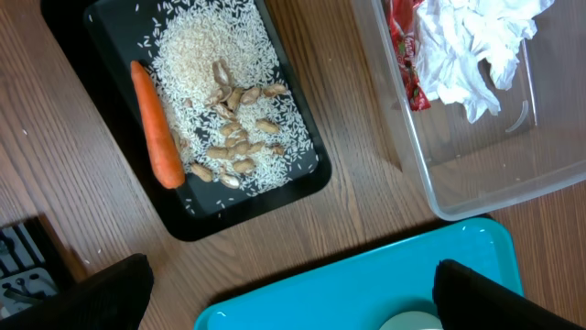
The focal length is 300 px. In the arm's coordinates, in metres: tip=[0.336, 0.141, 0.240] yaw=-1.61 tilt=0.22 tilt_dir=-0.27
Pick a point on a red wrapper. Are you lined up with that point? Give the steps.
Red wrapper: at (406, 33)
Where the gripper would land: (282, 144)
Error right in the image ≈ 0.113 m
Error up in the image ≈ 0.111 m
Image right, in the arm's axes = (cos(yaw), sin(yaw)) = (cos(-1.61), sin(-1.61)) = (-0.039, -0.999)
Image up, in the arm's axes = (-sin(yaw), cos(yaw)) = (0.999, -0.039)
Move = error right × image right + error up × image up = 0.113 × (-0.039, -0.999) + 0.111 × (0.999, -0.039) = (0.106, -0.117) m
Target = tip + move = (0.336, 0.141) + (0.106, -0.117) = (0.442, 0.024) m
Distance to move = √(0.106² + (-0.117)²) = 0.158 m
Lined up (within 0.02 m)? 0.158 ≥ 0.02, so no
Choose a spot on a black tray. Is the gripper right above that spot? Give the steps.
Black tray: at (192, 221)
Where the gripper would land: (282, 144)
Error right in the image ≈ -0.105 m
Error up in the image ≈ -0.092 m
Image right, in the arm's axes = (cos(yaw), sin(yaw)) = (cos(-1.61), sin(-1.61)) = (-0.039, -0.999)
Image up, in the arm's axes = (-sin(yaw), cos(yaw)) = (0.999, -0.039)
Move = error right × image right + error up × image up = -0.105 × (-0.039, -0.999) + (-0.092) × (0.999, -0.039) = (-0.088, 0.108) m
Target = tip + move = (0.336, 0.141) + (-0.088, 0.108) = (0.248, 0.249) m
Distance to move = √((-0.088)² + 0.108²) = 0.139 m
Lined up (within 0.02 m)? 0.139 ≥ 0.02, so no
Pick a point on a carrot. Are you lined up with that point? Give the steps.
Carrot: at (163, 155)
Where the gripper would land: (282, 144)
Error right in the image ≈ -0.124 m
Error up in the image ≈ -0.008 m
Image right, in the arm's axes = (cos(yaw), sin(yaw)) = (cos(-1.61), sin(-1.61)) = (-0.039, -0.999)
Image up, in the arm's axes = (-sin(yaw), cos(yaw)) = (0.999, -0.039)
Move = error right × image right + error up × image up = -0.124 × (-0.039, -0.999) + (-0.008) × (0.999, -0.039) = (-0.003, 0.124) m
Target = tip + move = (0.336, 0.141) + (-0.003, 0.124) = (0.333, 0.265) m
Distance to move = √((-0.003)² + 0.124²) = 0.124 m
Lined up (within 0.02 m)? 0.124 ≥ 0.02, so no
